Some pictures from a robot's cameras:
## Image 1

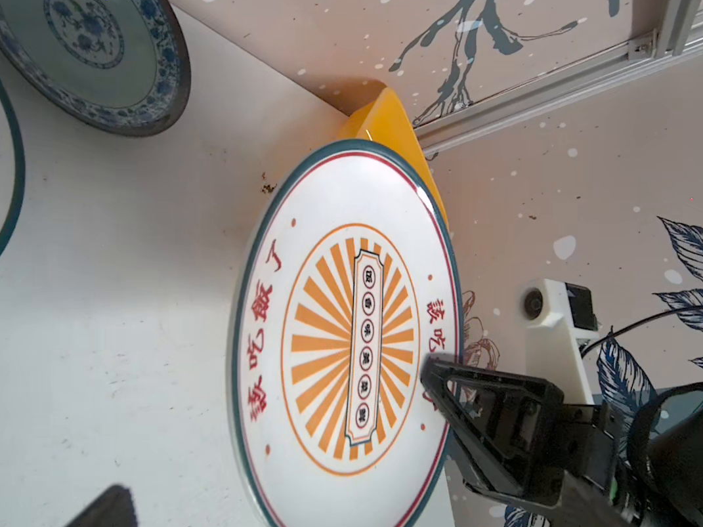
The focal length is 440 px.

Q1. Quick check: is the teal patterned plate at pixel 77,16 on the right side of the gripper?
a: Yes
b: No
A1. b: No

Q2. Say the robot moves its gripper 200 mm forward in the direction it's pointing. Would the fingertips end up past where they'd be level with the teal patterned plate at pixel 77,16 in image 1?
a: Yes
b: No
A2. b: No

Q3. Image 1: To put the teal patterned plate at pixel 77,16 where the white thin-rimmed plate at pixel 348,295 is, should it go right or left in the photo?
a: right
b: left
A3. a: right

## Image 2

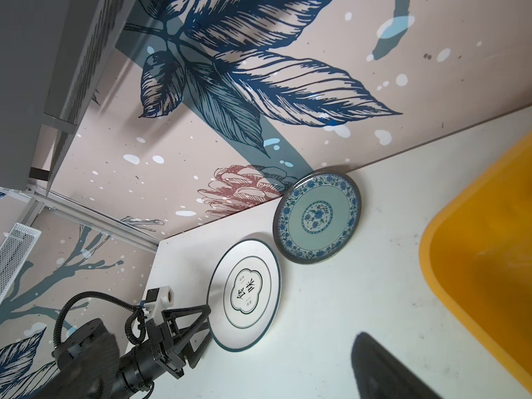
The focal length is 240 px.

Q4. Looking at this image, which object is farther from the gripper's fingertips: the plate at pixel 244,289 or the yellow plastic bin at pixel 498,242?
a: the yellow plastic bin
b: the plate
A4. b: the plate

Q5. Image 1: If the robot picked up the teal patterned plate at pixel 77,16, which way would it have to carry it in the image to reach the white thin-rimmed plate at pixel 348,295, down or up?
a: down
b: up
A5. a: down

